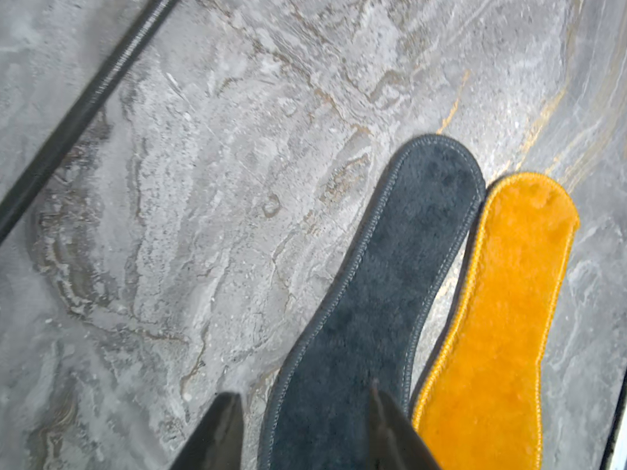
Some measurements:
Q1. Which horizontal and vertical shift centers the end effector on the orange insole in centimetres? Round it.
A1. right 11 centimeters, down 13 centimeters

